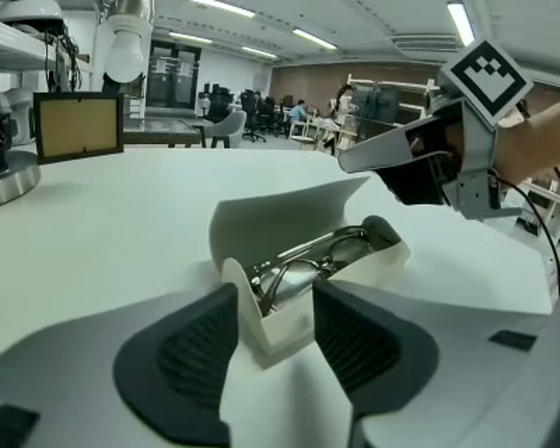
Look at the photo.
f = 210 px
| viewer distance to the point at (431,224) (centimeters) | 29.3 |
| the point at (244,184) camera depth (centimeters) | 31.1 |
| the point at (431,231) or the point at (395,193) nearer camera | point at (395,193) |
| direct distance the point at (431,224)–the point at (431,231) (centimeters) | 2.7 |
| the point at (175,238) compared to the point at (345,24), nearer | point at (175,238) |
